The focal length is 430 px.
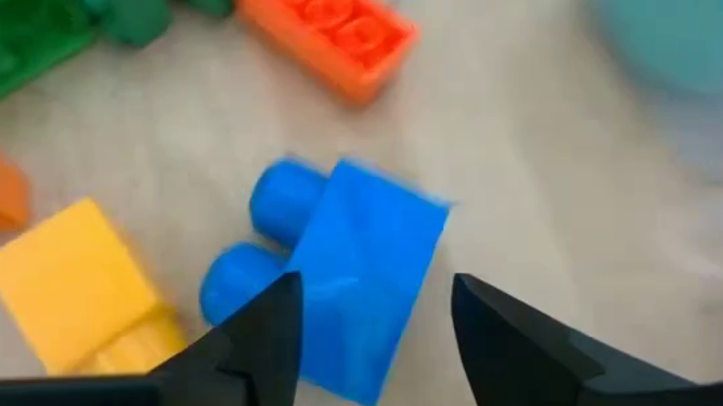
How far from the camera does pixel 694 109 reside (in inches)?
7.69

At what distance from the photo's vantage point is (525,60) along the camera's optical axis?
0.198 metres

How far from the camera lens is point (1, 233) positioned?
13.6 centimetres

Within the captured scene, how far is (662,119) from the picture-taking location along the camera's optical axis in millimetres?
197

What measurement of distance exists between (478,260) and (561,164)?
5.8cm

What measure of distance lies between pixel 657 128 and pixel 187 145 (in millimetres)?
201

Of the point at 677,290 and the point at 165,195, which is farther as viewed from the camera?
the point at 677,290

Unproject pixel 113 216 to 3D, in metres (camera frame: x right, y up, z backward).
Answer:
(-0.086, -0.005, -0.145)

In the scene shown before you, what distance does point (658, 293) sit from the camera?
17.1 centimetres

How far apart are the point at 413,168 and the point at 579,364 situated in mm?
114

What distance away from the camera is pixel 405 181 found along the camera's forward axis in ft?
0.551

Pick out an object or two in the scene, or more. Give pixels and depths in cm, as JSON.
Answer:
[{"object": "yellow brick", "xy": [77, 288], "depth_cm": 11.2}, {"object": "blue brick", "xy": [352, 274], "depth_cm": 11.7}]

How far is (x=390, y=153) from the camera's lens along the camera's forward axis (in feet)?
0.561

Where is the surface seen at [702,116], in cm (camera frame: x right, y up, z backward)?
(14.9, 3.8, -19.6)

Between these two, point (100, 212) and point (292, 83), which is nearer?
point (100, 212)

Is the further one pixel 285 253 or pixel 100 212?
pixel 285 253

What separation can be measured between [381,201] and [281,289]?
4.6 centimetres

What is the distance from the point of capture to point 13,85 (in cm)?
14.7
